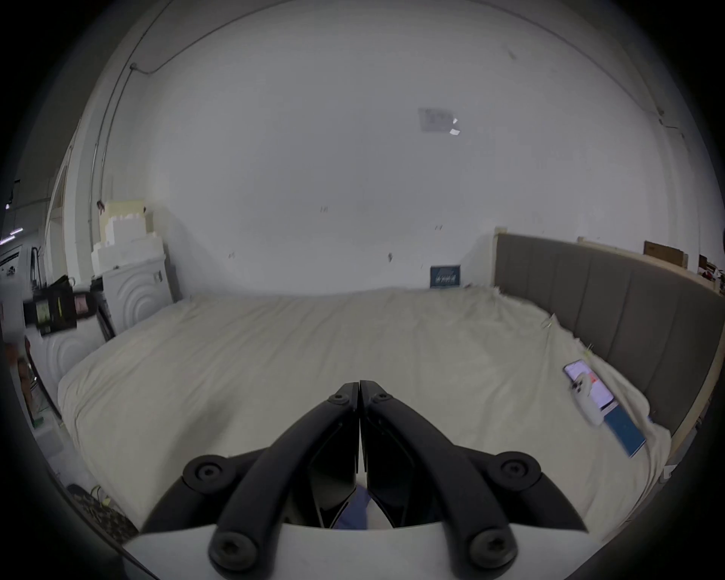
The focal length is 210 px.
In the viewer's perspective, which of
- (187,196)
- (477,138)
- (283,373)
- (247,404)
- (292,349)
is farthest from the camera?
(187,196)

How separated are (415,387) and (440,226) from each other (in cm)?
91.2

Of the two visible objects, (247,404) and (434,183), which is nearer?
(247,404)

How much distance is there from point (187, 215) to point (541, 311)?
2.054 meters

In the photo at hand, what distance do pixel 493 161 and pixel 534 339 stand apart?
1020mm

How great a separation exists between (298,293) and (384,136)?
3.330 feet

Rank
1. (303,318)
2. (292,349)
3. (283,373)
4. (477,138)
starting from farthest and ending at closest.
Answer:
(477,138), (303,318), (292,349), (283,373)

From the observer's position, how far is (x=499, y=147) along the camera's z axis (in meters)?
0.907

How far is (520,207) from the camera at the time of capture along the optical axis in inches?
39.38

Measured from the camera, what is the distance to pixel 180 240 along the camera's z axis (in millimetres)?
1190

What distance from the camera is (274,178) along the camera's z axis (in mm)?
1053

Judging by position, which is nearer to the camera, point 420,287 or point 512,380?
point 512,380

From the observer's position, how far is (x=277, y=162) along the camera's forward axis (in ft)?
3.364

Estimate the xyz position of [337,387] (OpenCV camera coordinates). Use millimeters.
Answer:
(-58, 218, 449)

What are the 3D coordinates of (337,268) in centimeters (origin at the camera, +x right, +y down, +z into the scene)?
(-14.1, -12.2, 118.3)

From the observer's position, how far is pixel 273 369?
0.509 metres

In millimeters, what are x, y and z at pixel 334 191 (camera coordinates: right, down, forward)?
(-151, -529, 1065)

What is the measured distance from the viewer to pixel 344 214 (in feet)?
3.600

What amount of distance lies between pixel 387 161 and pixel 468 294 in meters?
0.796

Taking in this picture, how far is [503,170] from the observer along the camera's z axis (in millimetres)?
949

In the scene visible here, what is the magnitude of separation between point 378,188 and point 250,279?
94.1 cm

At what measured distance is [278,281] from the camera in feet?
4.024
